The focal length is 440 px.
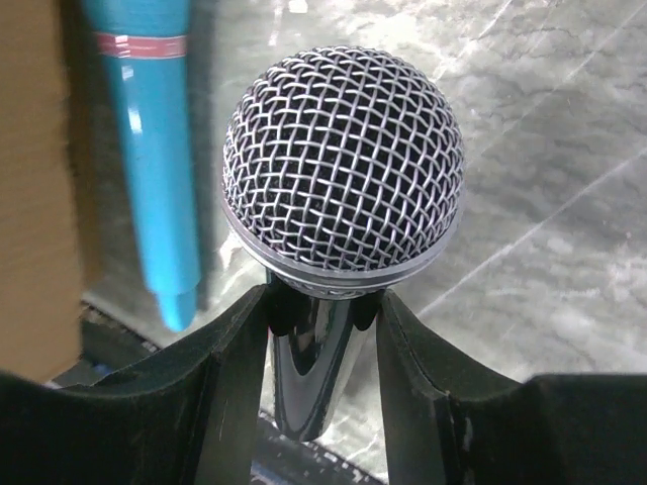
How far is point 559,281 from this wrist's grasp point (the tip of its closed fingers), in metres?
0.112

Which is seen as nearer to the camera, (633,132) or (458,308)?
(633,132)

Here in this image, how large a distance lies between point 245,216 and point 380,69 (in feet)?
0.163

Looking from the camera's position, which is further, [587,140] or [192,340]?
[587,140]

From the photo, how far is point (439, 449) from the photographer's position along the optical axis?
0.054 meters

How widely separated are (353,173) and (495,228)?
0.114 meters

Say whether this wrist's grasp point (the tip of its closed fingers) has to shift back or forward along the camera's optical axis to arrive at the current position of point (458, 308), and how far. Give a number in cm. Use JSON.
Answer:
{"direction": "forward", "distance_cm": 6.7}

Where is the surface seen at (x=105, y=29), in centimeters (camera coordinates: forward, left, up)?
(18.3, 9.0, 8.8)

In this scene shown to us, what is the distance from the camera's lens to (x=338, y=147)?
0.101 meters

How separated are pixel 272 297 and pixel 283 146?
55mm

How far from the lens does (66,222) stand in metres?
0.210

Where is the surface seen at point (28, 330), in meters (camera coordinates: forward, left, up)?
(0.223, 0.147, -0.044)

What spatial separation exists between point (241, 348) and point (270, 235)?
0.028 m

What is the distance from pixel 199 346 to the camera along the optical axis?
9.2 centimetres

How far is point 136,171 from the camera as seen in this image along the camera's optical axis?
0.220 m

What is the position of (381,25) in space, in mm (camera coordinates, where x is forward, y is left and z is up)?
(177, -24, 89)

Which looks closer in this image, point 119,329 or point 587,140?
point 587,140

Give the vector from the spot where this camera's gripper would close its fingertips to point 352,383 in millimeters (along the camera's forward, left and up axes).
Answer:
(119, -18, -68)

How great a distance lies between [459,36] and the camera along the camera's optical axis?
0.167m

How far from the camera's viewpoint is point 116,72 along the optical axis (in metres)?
0.194

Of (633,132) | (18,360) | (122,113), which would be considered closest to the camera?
(633,132)

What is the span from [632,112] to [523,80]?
40 millimetres

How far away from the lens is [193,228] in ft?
0.821

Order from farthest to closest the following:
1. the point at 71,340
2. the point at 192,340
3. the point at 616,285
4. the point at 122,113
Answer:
the point at 71,340
the point at 122,113
the point at 616,285
the point at 192,340

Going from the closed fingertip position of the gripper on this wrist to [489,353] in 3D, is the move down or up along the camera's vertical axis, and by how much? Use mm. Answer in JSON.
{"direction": "down", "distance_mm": 38}

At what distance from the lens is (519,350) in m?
0.212
